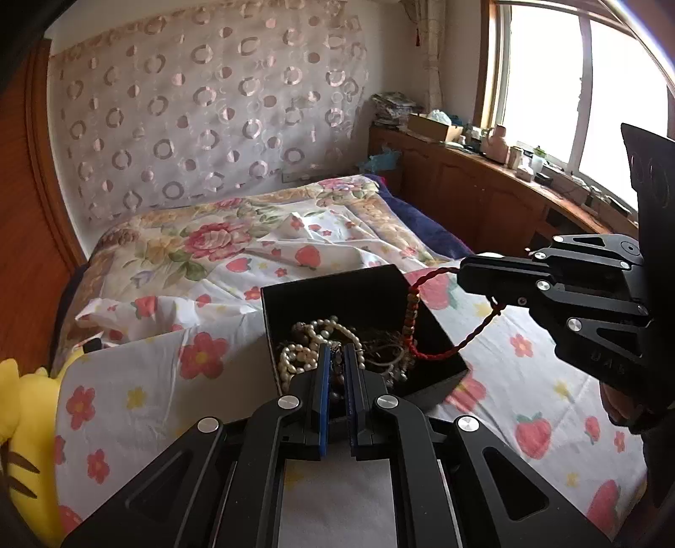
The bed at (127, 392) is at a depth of 17.6 cm.
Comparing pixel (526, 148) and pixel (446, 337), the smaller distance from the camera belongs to pixel (446, 337).
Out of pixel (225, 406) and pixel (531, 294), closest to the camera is pixel (531, 294).
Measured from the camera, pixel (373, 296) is 25.1 cm away.
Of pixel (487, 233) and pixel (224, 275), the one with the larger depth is pixel (487, 233).
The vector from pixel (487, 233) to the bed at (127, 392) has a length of 157.0 cm.
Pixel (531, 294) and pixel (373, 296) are 16.1 cm apart.
